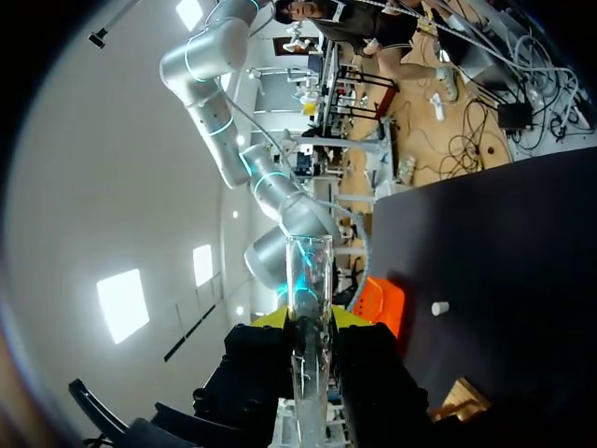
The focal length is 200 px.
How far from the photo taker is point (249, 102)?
4.44 m

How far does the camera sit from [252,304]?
535.8 cm

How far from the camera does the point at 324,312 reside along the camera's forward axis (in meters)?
0.10

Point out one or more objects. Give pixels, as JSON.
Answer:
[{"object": "test tube", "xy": [308, 271]}]

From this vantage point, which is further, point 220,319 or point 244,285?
point 244,285

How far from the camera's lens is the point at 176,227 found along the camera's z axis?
7.191 ft

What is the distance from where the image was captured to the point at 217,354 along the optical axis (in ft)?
9.88

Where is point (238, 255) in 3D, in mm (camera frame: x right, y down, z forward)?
(-1691, 515, 4553)

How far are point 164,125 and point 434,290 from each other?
2727mm

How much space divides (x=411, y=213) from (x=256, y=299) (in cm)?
557.4

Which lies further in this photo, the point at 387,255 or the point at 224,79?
the point at 224,79

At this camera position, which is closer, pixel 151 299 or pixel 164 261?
pixel 151 299

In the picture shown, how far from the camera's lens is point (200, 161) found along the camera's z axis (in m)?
2.66

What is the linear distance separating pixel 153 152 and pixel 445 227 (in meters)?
2.49

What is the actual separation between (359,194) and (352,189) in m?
0.49

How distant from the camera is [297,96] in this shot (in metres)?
4.42

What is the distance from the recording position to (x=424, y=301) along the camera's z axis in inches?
13.16

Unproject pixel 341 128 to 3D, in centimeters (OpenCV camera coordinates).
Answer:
(76.1, -242.1, 405.1)
